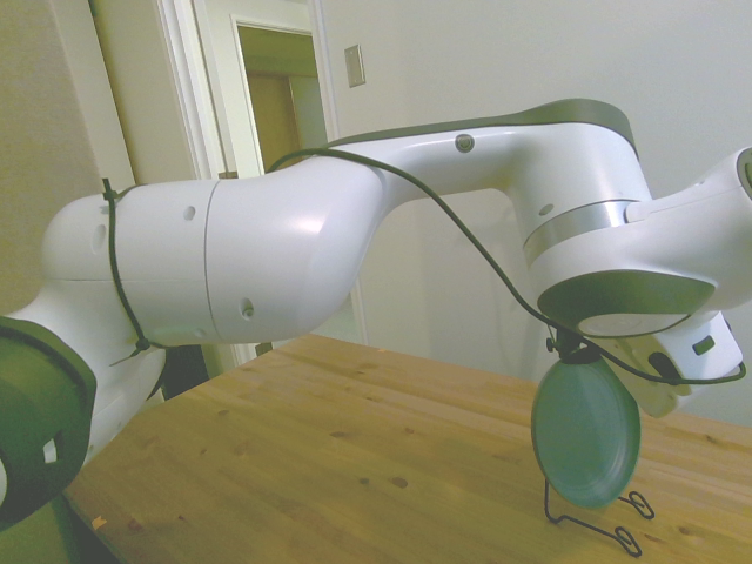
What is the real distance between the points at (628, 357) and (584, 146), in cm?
23.5
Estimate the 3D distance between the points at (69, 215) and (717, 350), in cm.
48.6
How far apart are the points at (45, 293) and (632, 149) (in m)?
0.40
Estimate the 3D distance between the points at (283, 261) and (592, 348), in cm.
39.1
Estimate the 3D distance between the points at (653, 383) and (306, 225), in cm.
36.6
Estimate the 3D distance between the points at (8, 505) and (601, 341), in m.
0.49
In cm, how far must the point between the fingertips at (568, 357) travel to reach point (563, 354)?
1.9
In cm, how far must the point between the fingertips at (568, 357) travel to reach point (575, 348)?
4.8
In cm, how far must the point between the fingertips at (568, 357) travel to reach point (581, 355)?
4.9
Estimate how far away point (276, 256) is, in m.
0.26
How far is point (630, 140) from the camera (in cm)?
34.0
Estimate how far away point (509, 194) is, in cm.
37.7
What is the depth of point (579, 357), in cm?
54.2
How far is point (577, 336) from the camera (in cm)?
52.8
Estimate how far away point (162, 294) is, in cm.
26.3
